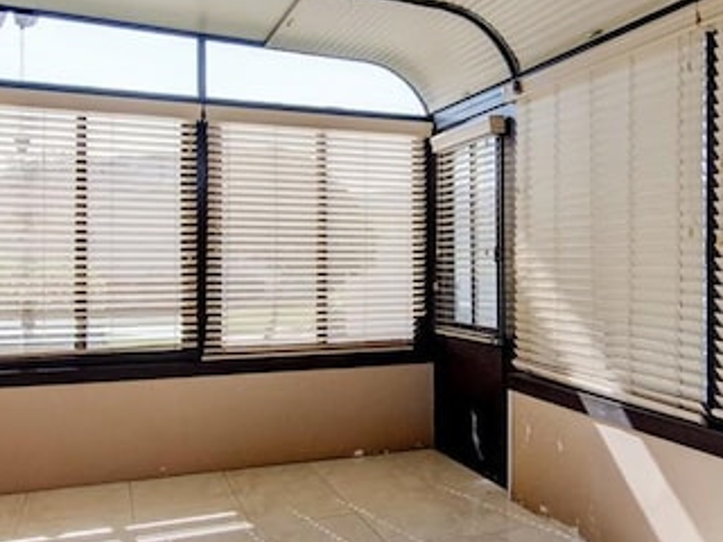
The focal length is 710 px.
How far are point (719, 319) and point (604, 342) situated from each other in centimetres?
71

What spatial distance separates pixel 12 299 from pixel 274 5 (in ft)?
7.46

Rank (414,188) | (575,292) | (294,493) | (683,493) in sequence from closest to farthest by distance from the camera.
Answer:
1. (683,493)
2. (575,292)
3. (294,493)
4. (414,188)

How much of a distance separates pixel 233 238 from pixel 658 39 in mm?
2856

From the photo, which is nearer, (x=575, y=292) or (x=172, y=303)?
(x=575, y=292)

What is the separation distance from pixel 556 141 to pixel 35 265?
3076mm

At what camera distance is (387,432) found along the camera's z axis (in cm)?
502

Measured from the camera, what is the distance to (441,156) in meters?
4.97

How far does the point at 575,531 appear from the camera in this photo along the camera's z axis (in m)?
3.48

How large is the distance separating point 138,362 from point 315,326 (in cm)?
112

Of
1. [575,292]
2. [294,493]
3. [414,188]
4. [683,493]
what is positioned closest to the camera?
[683,493]

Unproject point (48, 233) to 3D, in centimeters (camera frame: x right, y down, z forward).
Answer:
(-182, -23, 434)

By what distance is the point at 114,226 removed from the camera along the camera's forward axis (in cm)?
446

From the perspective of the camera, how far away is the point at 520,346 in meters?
4.00

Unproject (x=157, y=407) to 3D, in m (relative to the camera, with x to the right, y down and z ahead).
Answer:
(-1.25, 0.84, 4.57)

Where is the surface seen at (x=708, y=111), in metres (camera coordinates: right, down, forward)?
(1.39, -0.64, 2.69)

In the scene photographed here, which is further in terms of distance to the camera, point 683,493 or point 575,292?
point 575,292

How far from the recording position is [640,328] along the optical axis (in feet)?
10.1

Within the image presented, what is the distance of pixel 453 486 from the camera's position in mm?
4304

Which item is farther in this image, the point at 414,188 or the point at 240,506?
the point at 414,188

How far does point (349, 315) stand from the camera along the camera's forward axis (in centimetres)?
496

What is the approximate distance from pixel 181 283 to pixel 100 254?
505 millimetres

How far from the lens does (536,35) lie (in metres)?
3.73
